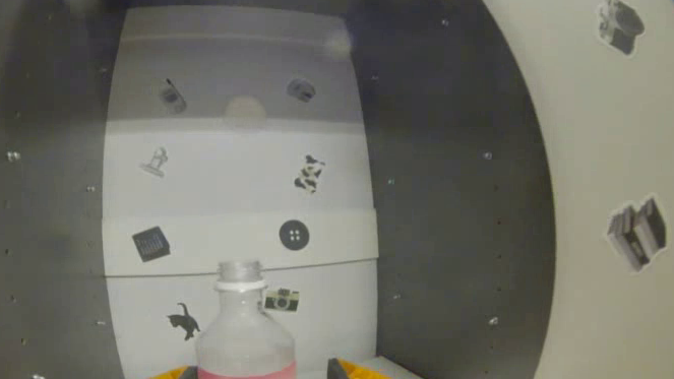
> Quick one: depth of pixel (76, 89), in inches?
Its depth is about 9.0 in.
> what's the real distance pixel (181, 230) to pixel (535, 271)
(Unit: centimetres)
I'd say 38.7 cm.
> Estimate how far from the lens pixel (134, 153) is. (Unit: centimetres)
35.9 cm, roughly.
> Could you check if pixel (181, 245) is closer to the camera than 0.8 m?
yes
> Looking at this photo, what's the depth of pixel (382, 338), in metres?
0.429 m, roughly.
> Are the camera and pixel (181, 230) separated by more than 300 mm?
yes
